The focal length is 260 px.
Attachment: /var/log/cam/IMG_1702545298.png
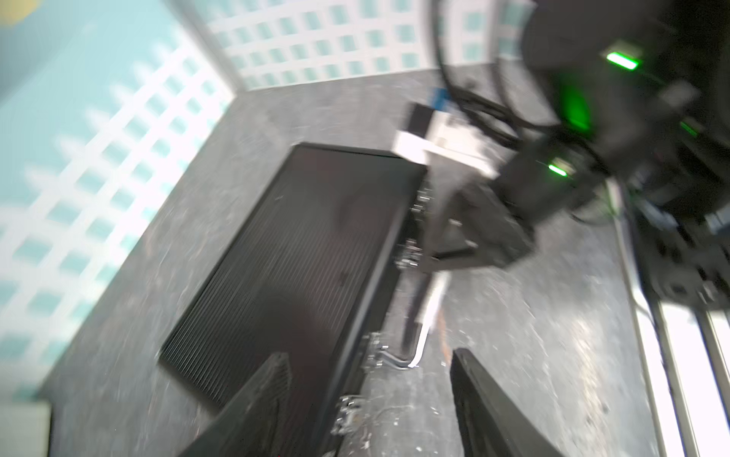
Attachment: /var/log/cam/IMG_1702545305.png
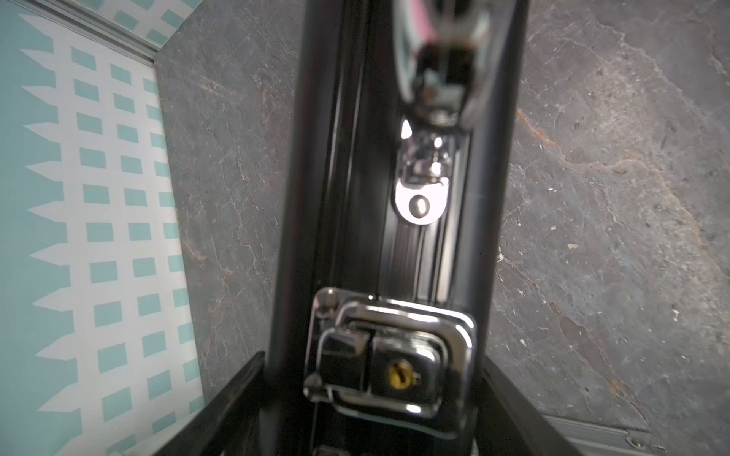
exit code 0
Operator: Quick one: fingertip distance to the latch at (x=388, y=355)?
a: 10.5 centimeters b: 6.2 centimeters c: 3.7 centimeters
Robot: c
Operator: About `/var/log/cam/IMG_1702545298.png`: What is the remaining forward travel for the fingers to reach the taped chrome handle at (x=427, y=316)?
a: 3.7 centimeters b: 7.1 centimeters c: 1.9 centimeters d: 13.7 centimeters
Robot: d
